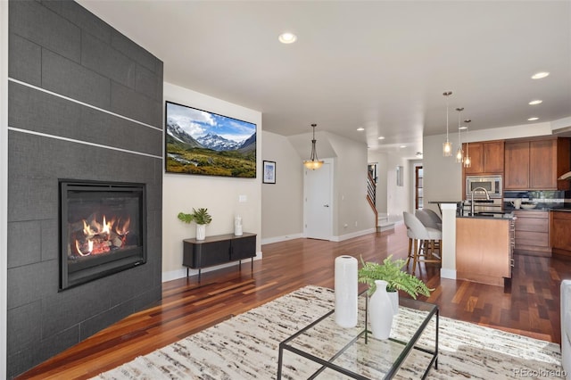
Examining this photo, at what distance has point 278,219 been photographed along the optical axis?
741cm

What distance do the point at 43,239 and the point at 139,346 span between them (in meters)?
1.04

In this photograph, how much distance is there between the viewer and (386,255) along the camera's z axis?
19.0 feet

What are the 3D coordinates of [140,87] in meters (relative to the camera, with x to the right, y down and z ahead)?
(-1.45, -1.02, 3.03)

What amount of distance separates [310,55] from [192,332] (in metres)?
2.85

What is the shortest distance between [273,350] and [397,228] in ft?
29.3

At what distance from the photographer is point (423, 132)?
23.1ft

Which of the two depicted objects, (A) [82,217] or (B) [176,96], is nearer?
(A) [82,217]

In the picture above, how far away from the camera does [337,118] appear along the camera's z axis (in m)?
5.77

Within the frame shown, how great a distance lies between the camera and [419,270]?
4715mm

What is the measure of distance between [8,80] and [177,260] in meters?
2.78

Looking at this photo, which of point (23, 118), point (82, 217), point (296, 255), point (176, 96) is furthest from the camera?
point (296, 255)

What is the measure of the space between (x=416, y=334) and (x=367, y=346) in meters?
0.29

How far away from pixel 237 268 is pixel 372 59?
11.2 feet

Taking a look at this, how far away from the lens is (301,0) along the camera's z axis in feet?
7.38

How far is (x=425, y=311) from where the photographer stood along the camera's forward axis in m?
1.98

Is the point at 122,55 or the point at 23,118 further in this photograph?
the point at 122,55

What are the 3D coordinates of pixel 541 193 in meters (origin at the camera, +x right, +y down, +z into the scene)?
(5.48, 0.07, 6.50)

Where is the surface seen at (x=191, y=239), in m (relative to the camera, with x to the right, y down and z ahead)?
(-1.31, 0.69, 4.22)

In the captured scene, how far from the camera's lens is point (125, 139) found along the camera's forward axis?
2820 millimetres

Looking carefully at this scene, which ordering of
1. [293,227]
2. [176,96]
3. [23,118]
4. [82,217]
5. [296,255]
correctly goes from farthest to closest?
[293,227], [296,255], [176,96], [82,217], [23,118]

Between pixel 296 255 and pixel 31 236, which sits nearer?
pixel 31 236

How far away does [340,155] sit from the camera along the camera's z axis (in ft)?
25.2
